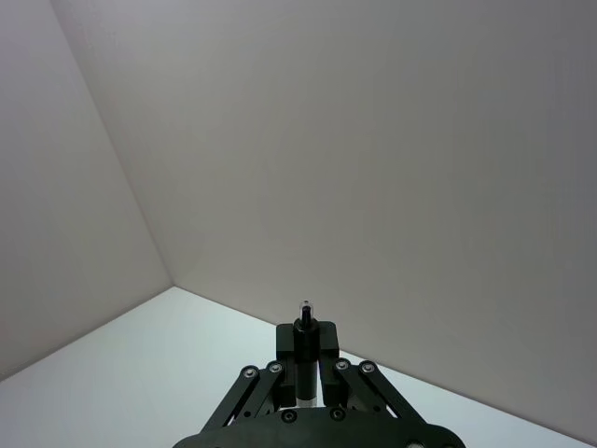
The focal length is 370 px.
pixel column 174, row 36 depth - 44 cm.
estimated depth of pixel column 555, row 381 - 34 cm.
depth to pixel column 151, row 388 - 53 cm.
pixel column 569, row 252 distance to camera - 27 cm.
pixel column 490, row 227 camera depth - 30 cm.
pixel column 201, row 335 observed depth - 61 cm.
camera range to pixel column 302, row 67 - 34 cm.
